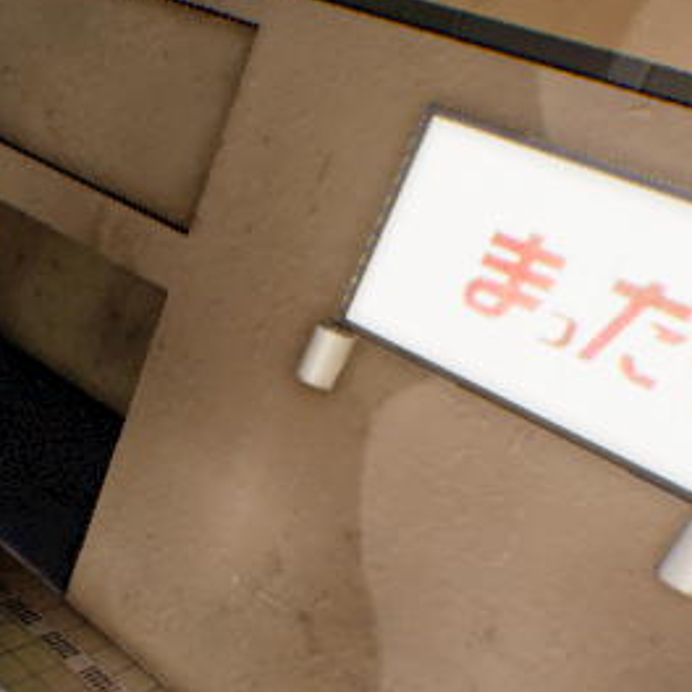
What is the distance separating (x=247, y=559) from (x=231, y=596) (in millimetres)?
384

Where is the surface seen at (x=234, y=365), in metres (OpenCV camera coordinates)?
(-0.95, 0.19, 6.98)

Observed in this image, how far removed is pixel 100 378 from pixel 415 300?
8.67 m

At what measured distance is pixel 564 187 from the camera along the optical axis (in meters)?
5.67

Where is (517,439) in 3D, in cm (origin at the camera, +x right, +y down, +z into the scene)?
(111, 67, 597)

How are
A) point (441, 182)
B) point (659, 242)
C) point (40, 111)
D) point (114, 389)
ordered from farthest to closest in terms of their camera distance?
point (114, 389) > point (40, 111) > point (441, 182) > point (659, 242)

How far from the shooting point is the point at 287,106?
6.81 metres

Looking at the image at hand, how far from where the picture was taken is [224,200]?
7045 millimetres

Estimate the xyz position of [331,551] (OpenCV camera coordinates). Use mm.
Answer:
(-129, 1639, 6551)

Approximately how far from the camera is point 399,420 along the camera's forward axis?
6.34 metres

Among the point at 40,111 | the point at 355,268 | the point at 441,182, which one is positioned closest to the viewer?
the point at 441,182

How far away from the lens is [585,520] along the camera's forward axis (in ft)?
18.9

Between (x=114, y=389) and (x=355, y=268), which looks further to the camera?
(x=114, y=389)

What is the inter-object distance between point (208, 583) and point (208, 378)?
179cm

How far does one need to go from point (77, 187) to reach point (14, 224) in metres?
7.37

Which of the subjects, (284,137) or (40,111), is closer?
(284,137)

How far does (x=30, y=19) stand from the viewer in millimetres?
8404

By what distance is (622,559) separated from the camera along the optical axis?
5.65 meters

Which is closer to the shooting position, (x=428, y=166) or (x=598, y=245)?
(x=598, y=245)

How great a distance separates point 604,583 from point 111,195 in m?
5.30

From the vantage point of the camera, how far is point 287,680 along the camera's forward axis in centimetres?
670

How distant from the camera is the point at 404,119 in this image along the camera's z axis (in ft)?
21.0

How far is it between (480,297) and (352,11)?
7.62 feet
